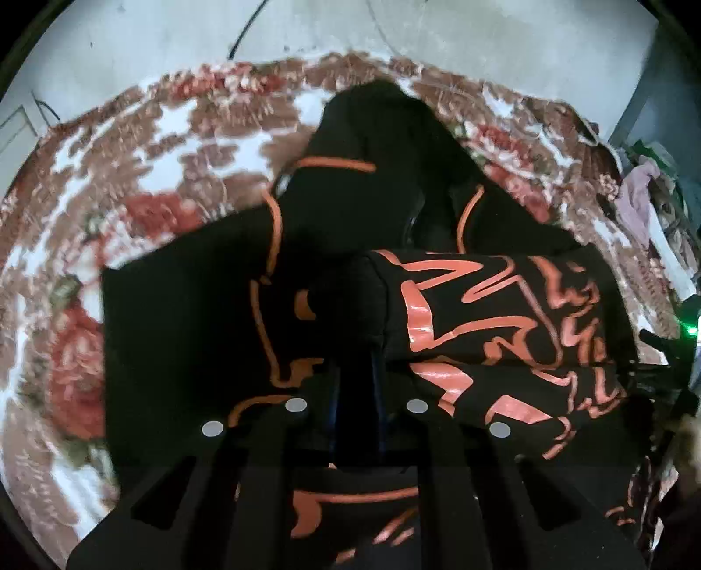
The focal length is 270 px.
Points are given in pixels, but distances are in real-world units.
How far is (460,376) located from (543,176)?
53.1cm

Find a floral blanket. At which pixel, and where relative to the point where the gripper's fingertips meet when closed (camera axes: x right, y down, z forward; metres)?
[145, 188], offset (-0.271, -0.167, 0.121)

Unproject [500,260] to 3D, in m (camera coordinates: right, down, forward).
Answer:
(0.113, -0.023, 0.187)

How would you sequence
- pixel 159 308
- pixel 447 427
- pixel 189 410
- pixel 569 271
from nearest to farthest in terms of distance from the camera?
pixel 447 427 → pixel 189 410 → pixel 159 308 → pixel 569 271

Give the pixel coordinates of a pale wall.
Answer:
(306, 30)

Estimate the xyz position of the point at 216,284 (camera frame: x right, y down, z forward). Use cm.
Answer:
(-10.0, -0.4, 17.7)

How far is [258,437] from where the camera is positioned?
60 mm

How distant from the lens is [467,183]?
290 millimetres

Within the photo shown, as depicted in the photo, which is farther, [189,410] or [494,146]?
[494,146]

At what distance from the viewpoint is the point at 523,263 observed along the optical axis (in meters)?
0.189

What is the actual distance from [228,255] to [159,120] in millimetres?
420

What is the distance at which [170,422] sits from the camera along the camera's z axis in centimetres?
12.5

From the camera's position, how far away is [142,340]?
14.7 centimetres

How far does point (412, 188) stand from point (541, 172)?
40.2 cm

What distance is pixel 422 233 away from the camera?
0.836ft

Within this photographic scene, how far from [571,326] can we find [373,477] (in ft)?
0.634

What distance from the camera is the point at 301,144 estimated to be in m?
0.334

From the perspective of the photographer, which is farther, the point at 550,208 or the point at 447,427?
the point at 550,208

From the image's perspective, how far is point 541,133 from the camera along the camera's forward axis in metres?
0.504
